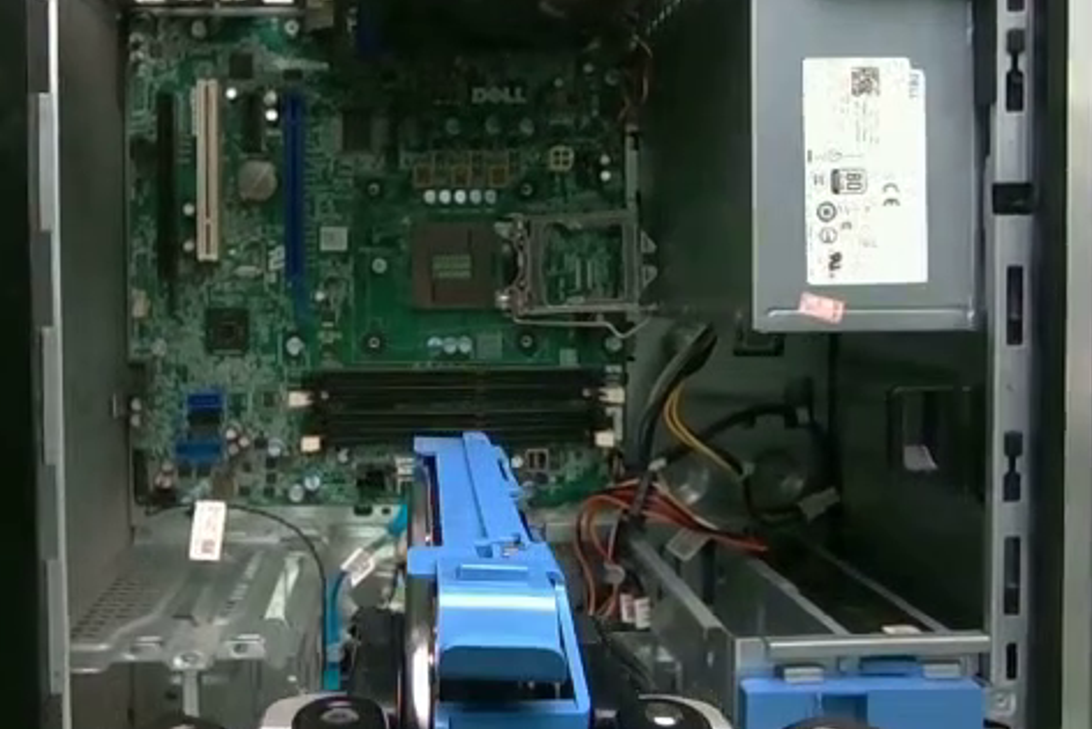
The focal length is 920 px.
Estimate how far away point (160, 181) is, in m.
0.44
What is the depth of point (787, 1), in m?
0.31
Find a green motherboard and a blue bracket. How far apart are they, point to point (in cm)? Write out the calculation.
Green motherboard: at (387, 248), depth ≈ 44.9 cm
Blue bracket: at (510, 674), depth ≈ 12.3 cm
Offset across the image ≈ 8.0 cm
Depth offset = 44.9 - 12.3 = 32.6 cm
Straight-line distance = sqrt(offset across the image^2 + depth offset^2) = sqrt(8.0^2 + 32.6^2) = 33.6 cm
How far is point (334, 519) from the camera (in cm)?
45.6
